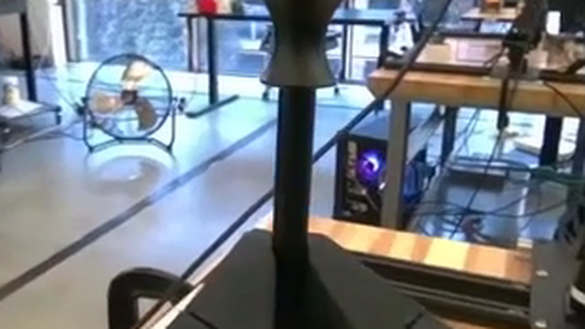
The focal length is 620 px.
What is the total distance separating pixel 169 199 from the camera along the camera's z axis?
3.530 metres

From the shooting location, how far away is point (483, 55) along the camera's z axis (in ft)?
7.172

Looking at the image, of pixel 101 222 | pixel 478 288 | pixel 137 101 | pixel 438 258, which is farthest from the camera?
pixel 137 101

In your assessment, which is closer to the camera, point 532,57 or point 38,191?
point 532,57

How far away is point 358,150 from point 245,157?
152.8 cm

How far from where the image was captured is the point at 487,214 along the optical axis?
9.319ft

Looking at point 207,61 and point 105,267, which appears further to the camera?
point 207,61

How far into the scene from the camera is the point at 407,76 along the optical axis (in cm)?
208.9

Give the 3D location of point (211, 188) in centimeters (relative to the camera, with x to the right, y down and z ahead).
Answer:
(-50.5, 14.4, 371.4)

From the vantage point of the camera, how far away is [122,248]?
2.921 m

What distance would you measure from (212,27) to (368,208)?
3195 millimetres

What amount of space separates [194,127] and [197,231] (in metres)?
2.012

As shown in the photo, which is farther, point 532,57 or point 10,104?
point 10,104

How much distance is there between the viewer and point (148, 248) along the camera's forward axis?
2.932m

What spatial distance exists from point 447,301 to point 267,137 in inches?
161.51

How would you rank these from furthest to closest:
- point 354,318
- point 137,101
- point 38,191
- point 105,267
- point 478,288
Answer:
point 137,101
point 38,191
point 105,267
point 478,288
point 354,318

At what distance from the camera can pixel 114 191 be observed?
3.645m

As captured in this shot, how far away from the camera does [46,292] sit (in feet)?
8.221

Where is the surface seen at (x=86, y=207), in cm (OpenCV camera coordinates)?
(-118.3, 24.3, 340.7)

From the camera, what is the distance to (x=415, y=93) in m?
2.030

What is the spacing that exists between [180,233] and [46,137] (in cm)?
217.4

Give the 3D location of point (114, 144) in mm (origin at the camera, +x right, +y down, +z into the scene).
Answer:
(-1356, -151, 4541)

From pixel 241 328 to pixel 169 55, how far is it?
6047 millimetres
